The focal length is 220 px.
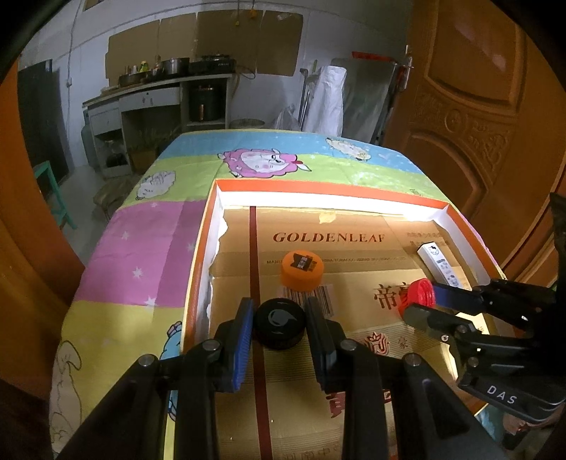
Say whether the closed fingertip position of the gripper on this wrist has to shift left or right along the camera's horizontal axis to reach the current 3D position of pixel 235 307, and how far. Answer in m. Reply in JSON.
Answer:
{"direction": "left", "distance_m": 0.029}

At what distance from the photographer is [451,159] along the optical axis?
52.0 cm

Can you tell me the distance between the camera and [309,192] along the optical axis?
0.685ft

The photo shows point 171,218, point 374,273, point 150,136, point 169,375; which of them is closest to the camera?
point 169,375

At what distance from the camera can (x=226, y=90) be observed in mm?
1134

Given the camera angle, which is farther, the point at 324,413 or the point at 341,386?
the point at 324,413

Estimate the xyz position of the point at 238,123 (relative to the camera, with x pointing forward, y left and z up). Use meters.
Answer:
(1.582, 0.352, 1.037)

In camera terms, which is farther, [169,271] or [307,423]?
[169,271]

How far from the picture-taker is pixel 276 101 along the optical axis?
1.613 meters

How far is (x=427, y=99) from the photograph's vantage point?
561 mm

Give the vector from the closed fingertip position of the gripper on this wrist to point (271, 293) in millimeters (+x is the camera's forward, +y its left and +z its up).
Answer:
(14, 6, 4)

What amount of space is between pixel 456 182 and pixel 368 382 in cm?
76.4

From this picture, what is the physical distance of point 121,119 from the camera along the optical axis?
1.065 m

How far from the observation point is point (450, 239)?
0.220 metres

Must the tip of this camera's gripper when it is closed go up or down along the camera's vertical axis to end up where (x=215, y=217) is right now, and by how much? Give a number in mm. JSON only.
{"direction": "up", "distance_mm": 60}

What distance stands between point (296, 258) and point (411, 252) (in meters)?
0.129

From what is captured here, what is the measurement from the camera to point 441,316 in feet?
0.352

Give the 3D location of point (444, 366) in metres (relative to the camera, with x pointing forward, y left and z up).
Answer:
(0.114, -0.128, -0.093)

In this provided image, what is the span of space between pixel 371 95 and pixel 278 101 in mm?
889

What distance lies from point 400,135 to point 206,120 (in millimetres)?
1277

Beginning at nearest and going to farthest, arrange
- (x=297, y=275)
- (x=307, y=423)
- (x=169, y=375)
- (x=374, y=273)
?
1. (x=169, y=375)
2. (x=307, y=423)
3. (x=297, y=275)
4. (x=374, y=273)

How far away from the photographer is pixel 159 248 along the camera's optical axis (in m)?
0.167

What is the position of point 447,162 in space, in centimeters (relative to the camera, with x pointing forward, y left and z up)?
(54.3, -57.8, 29.2)

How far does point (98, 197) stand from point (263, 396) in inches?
46.26

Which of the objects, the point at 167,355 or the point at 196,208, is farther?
the point at 196,208

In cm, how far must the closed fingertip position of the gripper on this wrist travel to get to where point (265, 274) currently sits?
3.2
